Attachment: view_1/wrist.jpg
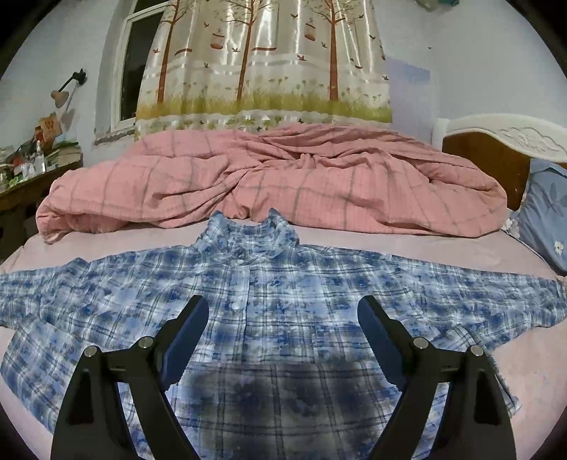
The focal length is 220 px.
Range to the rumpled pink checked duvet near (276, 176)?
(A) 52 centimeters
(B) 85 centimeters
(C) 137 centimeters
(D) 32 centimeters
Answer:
A
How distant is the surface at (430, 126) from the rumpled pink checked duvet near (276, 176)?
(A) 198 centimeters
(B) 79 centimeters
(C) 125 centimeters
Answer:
C
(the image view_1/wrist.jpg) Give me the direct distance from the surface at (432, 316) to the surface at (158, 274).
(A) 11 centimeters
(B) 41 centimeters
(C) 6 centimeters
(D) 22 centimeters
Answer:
B
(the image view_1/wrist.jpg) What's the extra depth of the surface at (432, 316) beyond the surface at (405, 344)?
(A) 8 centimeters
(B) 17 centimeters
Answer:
B
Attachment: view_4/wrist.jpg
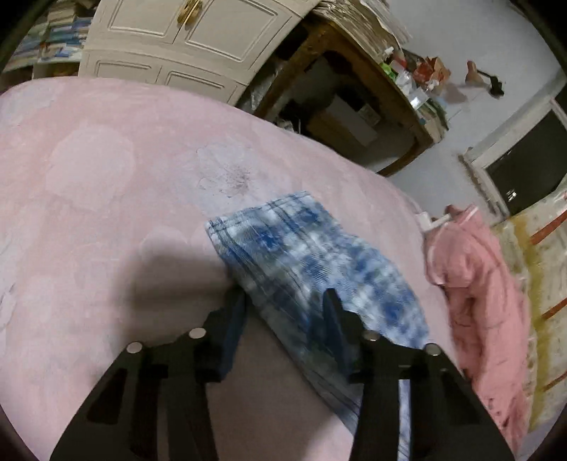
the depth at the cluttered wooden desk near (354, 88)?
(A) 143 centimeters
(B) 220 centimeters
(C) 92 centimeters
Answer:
C
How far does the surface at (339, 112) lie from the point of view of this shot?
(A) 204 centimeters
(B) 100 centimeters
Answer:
B
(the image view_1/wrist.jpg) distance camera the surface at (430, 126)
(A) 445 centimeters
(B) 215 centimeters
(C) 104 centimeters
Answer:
C
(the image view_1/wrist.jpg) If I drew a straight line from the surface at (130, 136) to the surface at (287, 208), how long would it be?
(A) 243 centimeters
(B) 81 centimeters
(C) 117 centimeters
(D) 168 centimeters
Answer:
C
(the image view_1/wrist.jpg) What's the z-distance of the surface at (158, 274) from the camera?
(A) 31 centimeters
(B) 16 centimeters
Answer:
A
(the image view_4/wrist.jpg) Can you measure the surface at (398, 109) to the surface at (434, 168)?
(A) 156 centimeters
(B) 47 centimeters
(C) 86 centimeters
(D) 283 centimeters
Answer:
B
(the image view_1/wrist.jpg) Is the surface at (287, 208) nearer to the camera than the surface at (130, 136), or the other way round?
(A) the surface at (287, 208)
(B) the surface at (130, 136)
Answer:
A
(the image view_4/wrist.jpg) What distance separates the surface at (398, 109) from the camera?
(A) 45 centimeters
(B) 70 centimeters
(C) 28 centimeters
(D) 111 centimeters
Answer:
B
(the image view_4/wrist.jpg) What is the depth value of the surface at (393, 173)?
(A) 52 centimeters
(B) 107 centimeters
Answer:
B
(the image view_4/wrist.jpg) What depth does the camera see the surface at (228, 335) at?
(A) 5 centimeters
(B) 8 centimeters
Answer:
B
